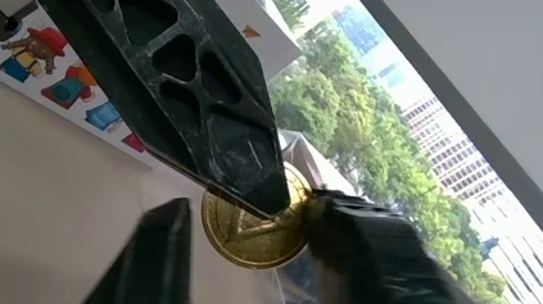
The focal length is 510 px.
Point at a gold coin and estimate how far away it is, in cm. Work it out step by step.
Pixel: (248, 240)
Edge pixels: (210, 241), (302, 207)
Size in the image = √((302 − 210)² + (241 − 207)²) = 98 px
Physical size ≈ 1.9 cm
Distance = focal length × physical size / size in the image = 510 × 1.9 / 98 = 9.9 cm
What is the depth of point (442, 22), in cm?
70.7
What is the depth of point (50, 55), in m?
0.297
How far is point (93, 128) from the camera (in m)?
0.341
